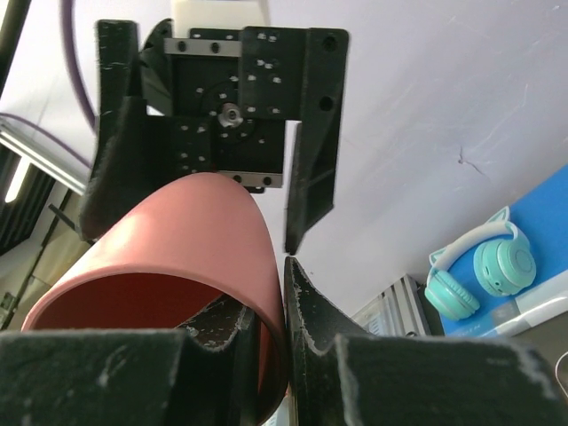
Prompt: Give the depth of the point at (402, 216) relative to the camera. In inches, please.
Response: Roughly 29.0in from the viewpoint.

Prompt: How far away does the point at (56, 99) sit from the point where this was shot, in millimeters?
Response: It's about 714mm away.

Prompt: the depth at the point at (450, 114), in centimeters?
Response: It's 62.9cm away.

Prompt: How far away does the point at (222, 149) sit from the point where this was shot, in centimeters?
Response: Roughly 23.1cm.

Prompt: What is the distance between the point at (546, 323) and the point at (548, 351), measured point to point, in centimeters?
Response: Roughly 4.0cm in a straight line.

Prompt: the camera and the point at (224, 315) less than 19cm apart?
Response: Yes

